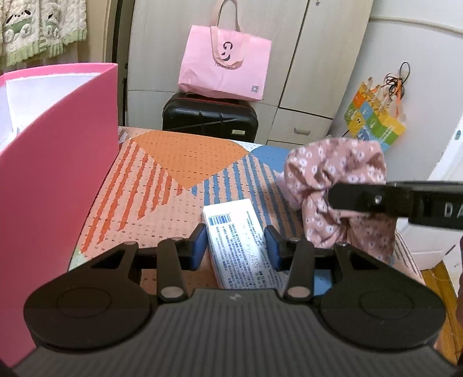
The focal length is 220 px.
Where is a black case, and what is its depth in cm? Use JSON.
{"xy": [188, 113], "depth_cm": 71.5}
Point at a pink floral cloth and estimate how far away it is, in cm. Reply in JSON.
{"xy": [315, 166], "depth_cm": 15.3}
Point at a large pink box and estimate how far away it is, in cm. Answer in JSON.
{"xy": [55, 165], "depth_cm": 10.3}
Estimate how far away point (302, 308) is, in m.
0.052
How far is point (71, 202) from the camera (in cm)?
13.0
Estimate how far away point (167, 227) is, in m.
0.180
